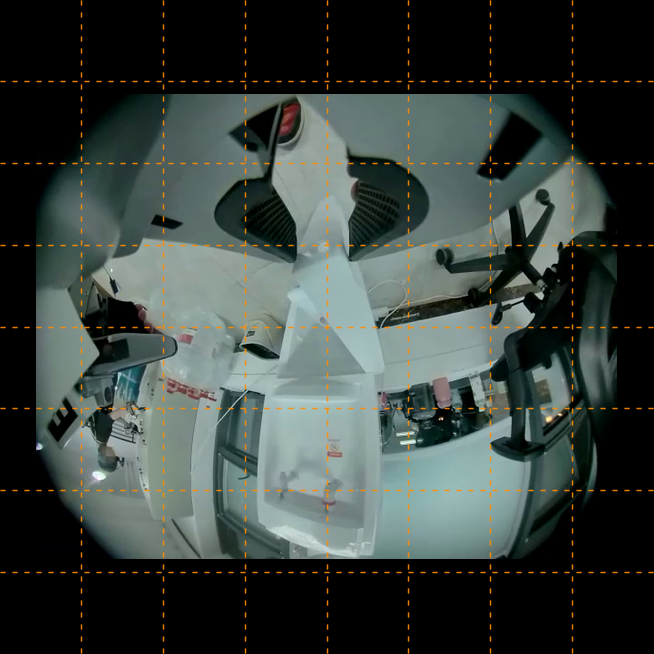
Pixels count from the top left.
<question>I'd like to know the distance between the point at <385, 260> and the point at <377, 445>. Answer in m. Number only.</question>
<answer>0.554</answer>
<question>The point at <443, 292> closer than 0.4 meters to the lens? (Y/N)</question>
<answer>N</answer>
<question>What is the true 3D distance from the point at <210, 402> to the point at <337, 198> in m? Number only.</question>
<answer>1.700</answer>
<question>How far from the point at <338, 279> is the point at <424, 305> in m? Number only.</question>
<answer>0.734</answer>
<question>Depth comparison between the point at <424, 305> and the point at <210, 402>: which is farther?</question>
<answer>point at <210, 402></answer>
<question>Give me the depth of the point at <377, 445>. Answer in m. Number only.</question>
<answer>0.202</answer>
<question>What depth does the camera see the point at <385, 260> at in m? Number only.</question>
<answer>0.461</answer>
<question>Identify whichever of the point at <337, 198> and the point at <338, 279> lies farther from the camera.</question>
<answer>point at <337, 198></answer>
